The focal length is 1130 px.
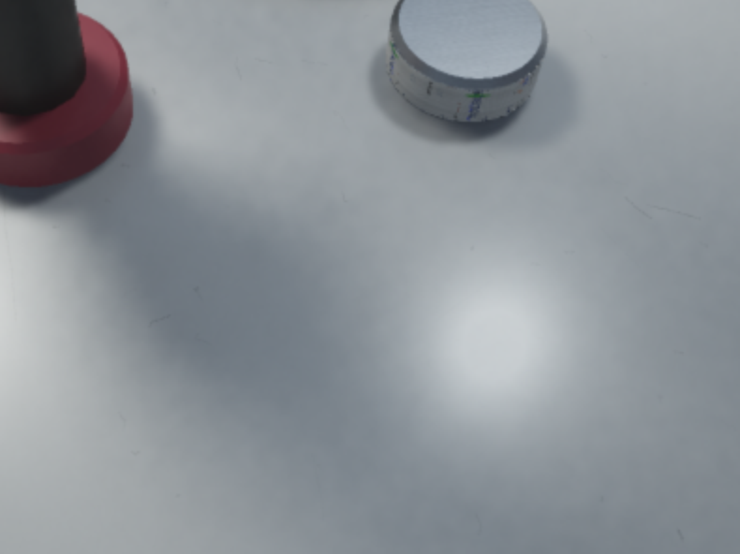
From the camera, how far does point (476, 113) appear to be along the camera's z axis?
60.9cm

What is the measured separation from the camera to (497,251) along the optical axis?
577 mm

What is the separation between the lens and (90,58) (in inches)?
22.71

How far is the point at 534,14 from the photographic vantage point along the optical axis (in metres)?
0.620

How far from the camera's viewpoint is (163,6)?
64.8 centimetres

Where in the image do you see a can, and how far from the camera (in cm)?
(465, 47), 60.2 cm

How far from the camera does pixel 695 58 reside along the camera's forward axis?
66.0 centimetres
